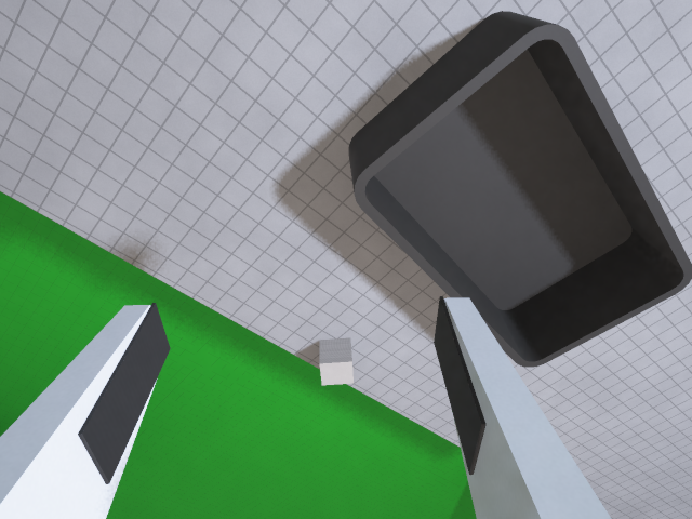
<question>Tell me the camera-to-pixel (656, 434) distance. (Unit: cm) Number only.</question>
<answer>50.0</answer>
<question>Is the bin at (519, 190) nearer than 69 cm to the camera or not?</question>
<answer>Yes</answer>
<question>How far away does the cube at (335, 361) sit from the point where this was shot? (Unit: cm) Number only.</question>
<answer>36.7</answer>
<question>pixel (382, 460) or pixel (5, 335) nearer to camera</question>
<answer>pixel (5, 335)</answer>
